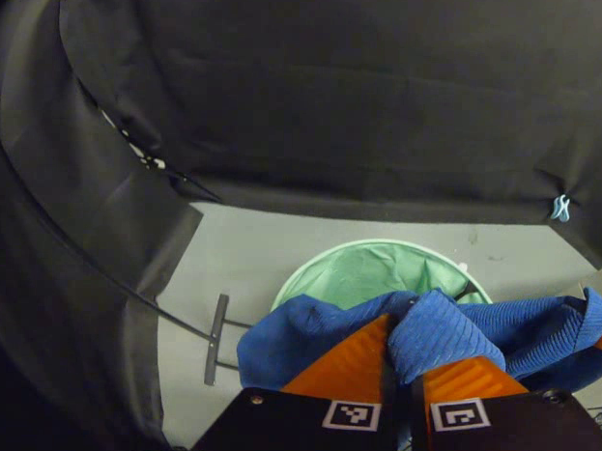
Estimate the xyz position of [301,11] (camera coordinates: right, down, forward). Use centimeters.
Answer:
(-3.8, -42.0, 43.0)

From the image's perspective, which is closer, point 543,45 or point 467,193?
point 543,45

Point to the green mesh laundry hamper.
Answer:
(359, 271)

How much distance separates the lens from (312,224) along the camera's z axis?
39.84 inches

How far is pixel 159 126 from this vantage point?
2.258 feet

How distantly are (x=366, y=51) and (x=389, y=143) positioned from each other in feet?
0.970

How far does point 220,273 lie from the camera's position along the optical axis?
0.879 m

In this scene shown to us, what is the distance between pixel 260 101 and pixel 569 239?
4.368 ft

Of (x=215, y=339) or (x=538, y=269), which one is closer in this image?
(x=215, y=339)

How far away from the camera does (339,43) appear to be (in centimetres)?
49.5

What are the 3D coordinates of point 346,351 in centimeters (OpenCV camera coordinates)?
(1.4, 5.7, 11.3)

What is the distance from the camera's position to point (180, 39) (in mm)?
475

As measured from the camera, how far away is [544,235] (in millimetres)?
1004

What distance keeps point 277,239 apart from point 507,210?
0.861 meters

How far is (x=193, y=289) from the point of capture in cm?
84.1

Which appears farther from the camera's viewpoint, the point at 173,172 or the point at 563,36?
the point at 173,172

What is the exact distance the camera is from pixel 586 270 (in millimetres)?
874

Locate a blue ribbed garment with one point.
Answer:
(466, 329)

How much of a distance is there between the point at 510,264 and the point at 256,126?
3.260 ft
